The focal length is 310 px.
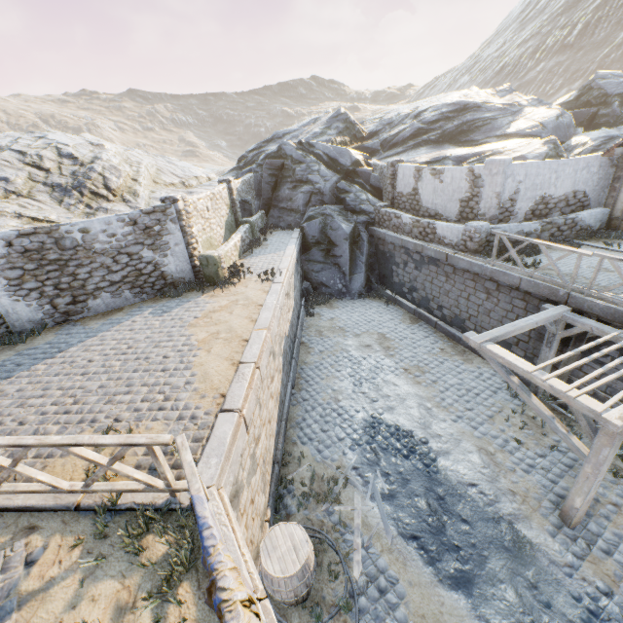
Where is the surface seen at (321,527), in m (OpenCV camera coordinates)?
(0.23, 4.78, 6.90)

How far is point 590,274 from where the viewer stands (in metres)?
9.45

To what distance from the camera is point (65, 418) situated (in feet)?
20.1

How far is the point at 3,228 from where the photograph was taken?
1024 centimetres

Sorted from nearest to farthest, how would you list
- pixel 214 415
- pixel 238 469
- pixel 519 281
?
pixel 238 469 < pixel 214 415 < pixel 519 281

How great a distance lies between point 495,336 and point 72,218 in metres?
16.6

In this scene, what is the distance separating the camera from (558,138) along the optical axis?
20.6 meters

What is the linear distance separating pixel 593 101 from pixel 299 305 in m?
29.1

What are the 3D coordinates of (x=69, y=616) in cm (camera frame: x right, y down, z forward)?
(-263, 331, 338)

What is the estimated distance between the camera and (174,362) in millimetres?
7457

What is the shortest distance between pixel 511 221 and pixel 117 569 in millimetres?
14582

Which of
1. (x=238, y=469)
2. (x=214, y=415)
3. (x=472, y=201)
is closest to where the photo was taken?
(x=238, y=469)

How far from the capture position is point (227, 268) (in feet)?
41.3

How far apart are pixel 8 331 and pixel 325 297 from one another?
485 inches

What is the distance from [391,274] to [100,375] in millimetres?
13243

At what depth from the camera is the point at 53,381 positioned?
7273 mm

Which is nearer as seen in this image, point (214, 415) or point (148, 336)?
point (214, 415)

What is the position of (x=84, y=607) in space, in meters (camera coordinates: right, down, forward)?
(-2.51, 3.27, 3.44)

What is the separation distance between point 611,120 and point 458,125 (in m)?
11.3

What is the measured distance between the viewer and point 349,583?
6.04 meters

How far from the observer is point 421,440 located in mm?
8711

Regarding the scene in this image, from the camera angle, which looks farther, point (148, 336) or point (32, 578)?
point (148, 336)

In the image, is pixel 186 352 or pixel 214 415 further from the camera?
pixel 186 352
